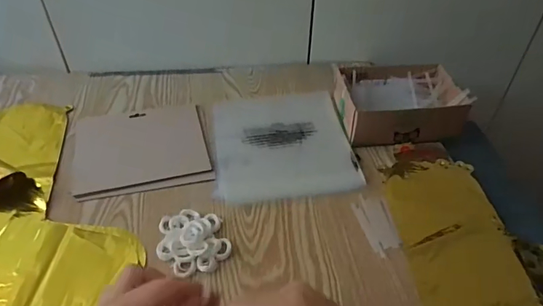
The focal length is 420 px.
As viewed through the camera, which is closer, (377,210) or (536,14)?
(377,210)

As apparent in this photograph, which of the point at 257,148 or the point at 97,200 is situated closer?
the point at 97,200

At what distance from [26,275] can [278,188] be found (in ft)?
1.078

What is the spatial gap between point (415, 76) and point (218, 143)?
1.194 ft

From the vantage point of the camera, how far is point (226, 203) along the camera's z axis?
0.581m

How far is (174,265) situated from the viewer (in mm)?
501

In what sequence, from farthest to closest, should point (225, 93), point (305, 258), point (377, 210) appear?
1. point (225, 93)
2. point (377, 210)
3. point (305, 258)

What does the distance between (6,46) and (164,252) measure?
837 mm

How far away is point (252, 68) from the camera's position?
834mm

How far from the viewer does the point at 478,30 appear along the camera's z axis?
3.066ft

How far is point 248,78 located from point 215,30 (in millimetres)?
111

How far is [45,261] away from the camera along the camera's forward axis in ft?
1.652

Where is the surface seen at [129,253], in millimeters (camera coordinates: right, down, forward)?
(-175, 124, 517)

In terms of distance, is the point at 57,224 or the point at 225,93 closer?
the point at 57,224

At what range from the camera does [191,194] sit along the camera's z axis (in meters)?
0.592

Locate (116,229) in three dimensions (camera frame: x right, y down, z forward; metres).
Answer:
(-0.201, 0.099, 0.544)

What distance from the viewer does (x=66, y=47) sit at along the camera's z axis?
2.535 ft

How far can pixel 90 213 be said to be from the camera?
567 millimetres

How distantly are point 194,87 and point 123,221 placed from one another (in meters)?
0.315

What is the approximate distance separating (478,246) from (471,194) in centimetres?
9.4

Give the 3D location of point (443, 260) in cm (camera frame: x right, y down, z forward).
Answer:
(21.2, 13.2, 51.6)

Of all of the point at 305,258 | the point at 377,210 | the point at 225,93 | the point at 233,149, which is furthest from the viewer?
the point at 225,93

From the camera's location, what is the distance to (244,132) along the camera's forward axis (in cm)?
68.4
